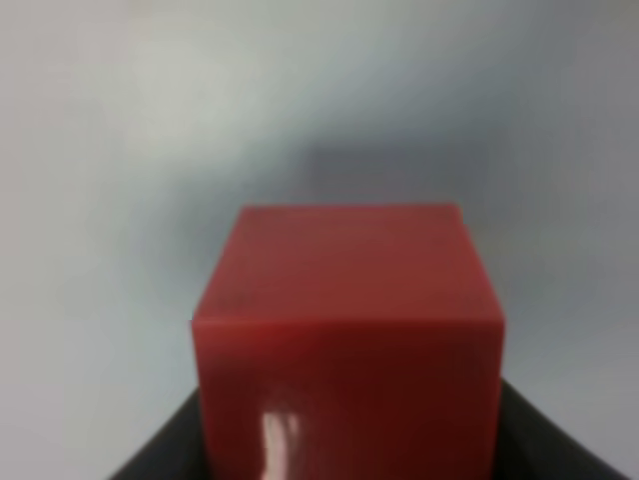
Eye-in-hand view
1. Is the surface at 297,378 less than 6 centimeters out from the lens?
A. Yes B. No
B.
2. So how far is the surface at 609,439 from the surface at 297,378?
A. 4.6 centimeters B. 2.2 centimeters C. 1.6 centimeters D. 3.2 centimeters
A.
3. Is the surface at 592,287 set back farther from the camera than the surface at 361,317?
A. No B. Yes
B.
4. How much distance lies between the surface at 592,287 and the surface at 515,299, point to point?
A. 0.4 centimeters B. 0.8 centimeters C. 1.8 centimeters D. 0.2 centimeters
C.
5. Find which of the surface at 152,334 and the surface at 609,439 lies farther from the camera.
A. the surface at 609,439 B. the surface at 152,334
B.
